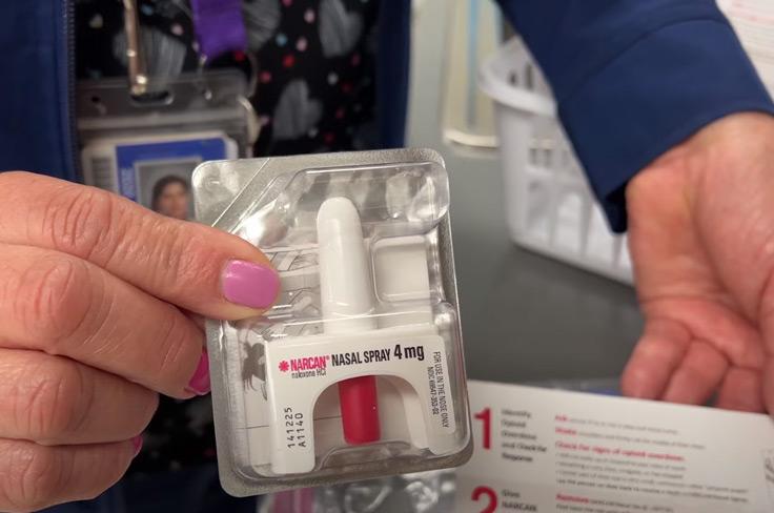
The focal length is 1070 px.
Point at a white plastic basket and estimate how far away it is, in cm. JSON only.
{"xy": [547, 172], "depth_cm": 52.9}
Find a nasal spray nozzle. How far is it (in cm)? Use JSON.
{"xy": [347, 307], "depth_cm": 30.5}
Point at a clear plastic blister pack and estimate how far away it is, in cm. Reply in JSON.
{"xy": [339, 320], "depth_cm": 30.5}
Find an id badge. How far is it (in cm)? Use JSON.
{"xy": [163, 136], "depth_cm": 42.1}
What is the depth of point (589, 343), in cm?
49.3
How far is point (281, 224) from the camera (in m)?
0.317
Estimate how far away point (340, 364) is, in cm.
30.2
